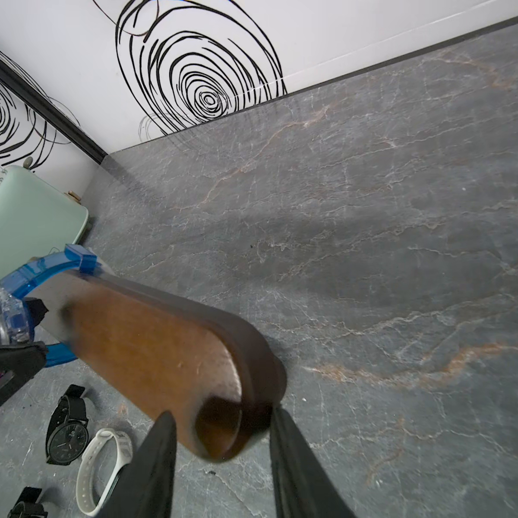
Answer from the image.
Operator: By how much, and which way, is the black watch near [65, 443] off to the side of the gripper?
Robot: Left 17.6 centimetres.
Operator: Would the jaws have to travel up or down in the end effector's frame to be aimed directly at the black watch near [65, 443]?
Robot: Down.
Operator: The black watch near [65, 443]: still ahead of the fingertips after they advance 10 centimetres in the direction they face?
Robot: Yes.
